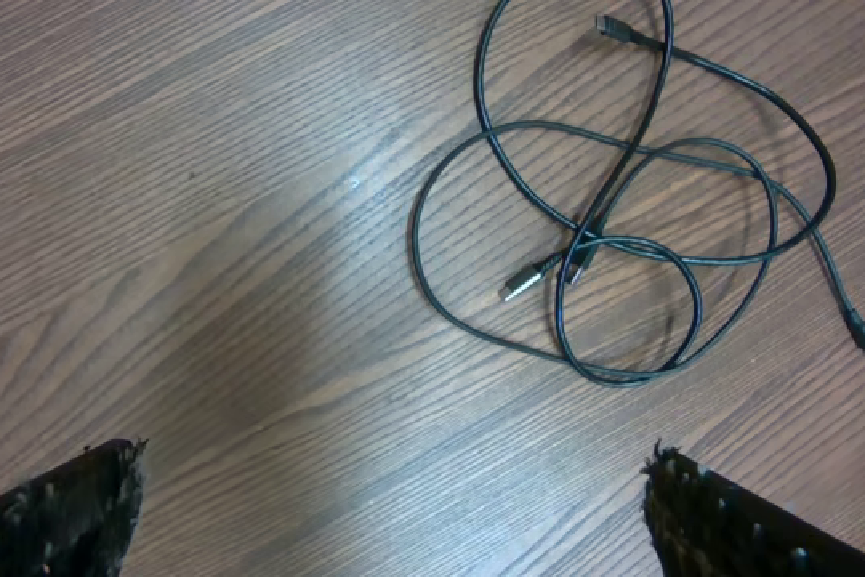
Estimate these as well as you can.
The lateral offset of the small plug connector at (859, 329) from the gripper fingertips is 0.329 m right.
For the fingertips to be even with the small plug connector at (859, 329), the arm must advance 0.249 m.
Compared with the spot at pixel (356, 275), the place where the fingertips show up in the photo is lower.
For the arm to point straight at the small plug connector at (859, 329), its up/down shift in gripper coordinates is 0.116 m down.
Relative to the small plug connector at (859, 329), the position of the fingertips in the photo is lower.
